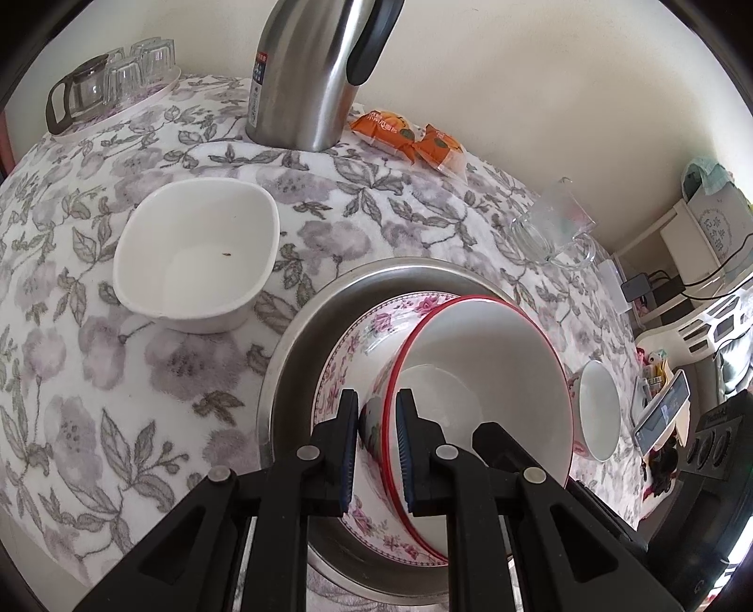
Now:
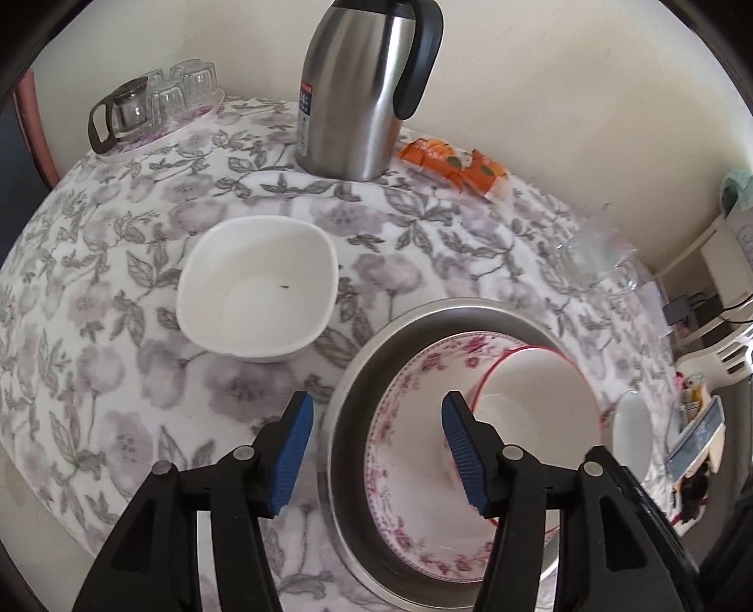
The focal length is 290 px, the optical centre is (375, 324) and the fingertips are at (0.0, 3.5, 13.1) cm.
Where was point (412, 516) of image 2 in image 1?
[371, 495]
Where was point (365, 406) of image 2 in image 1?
[308, 371]
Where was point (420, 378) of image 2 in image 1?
[369, 340]
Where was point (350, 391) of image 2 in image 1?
[290, 354]
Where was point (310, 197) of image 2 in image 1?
[257, 165]
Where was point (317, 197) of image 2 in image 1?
[264, 166]
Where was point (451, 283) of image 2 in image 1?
[401, 250]
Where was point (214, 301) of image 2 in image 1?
[154, 271]
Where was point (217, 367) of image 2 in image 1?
[157, 342]
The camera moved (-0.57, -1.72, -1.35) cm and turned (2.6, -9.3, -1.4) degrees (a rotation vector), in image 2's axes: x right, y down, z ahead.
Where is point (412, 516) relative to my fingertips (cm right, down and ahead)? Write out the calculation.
Same point in image 1: (371, 495)
Lens distortion: too large to triangulate
Depth by eye ~ 15.6 cm
Right of the camera ~ 2.4 cm
Down from the camera ~ 12.4 cm
Offset = (right, down, depth) - fingertips = (2.4, 12.4, 15.6) - (0.0, 3.5, 13.1) = (2.4, 8.9, 2.5) cm
Between the fingers? no
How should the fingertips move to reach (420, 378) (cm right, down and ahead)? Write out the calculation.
Same point in image 1: (369, 340)
Lens distortion: small
With the camera's turn undone = (369, 340) rotated by (-2.6, 9.3, 1.4) degrees = (416, 354)
Parallax in y = 354 - 378 = -24 px
Pixels from centre = 354 - 324 = 30 px
Depth = (focal length * move down - pixels from centre * move ahead) / parallax = (290 * (-1.72) - 30 * (-1.35)) / (-24) = (-498.8 - (-40.5)) / (-24) = -458.3 / (-24) = 19.1 cm
Right of the camera = (x - centre x) * depth / focal length = (420 - 375) * 19.1 / 290 = 3.0 cm
Down from the camera = (y - centre y) * depth / focal length = (378 - 324) * 19.1 / 290 = 3.6 cm
Offset = (right, down, depth) - fingertips = (3.0, 3.6, 19.1) - (0.0, 3.5, 13.1) = (3.0, 0.1, 6.0) cm
Between the fingers? no
